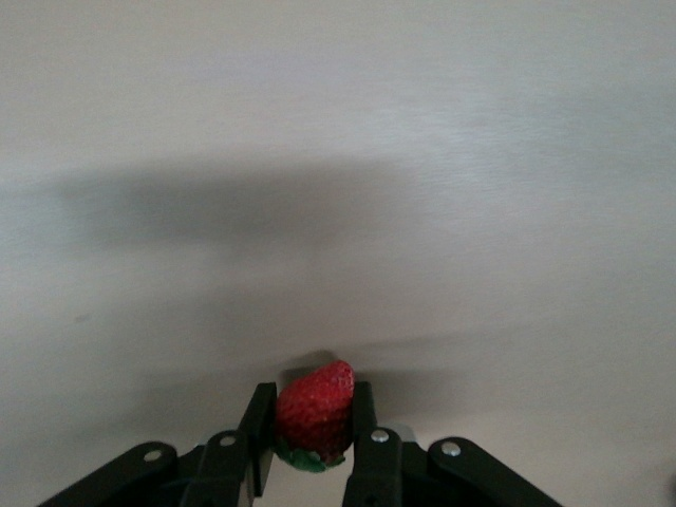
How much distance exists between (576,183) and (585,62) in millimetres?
41

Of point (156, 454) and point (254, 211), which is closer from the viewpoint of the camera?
point (156, 454)

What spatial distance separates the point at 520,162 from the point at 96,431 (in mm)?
200

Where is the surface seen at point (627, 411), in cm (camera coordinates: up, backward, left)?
(-6.4, -16.7, -11.8)

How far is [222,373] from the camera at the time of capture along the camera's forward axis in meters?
0.165

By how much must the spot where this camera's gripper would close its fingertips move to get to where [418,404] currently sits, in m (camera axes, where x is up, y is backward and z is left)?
(-0.001, -0.003, -0.043)

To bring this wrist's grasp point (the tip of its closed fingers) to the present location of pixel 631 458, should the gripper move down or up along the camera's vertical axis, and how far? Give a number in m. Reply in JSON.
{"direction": "down", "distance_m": 0.026}

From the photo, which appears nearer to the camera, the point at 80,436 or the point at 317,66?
the point at 317,66

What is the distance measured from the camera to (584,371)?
0.163 meters

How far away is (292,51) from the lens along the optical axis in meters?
0.139

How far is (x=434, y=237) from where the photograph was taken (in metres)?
0.153

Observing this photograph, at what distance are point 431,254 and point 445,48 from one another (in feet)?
0.237

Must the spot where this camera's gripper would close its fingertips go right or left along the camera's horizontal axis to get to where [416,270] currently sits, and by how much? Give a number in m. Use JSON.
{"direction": "right", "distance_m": 0.040}

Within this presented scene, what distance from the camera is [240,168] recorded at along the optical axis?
14.8 centimetres

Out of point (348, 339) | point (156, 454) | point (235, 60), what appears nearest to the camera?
point (156, 454)

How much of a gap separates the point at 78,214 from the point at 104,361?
59 millimetres

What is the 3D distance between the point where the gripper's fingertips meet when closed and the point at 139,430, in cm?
7.5

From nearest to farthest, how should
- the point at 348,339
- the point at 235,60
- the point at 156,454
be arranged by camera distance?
the point at 156,454 < the point at 235,60 < the point at 348,339

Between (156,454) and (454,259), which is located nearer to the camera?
(156,454)

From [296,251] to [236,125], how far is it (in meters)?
0.050

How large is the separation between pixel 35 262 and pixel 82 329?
31 millimetres

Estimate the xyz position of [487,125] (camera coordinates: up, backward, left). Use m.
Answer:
(0.046, -0.144, -0.052)

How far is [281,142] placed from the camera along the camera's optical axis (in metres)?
0.146

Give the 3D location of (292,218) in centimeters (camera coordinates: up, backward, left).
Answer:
(1.4, -15.2, 1.8)

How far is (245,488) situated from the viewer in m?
0.102

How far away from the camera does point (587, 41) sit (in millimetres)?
139

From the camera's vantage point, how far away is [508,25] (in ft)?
0.452
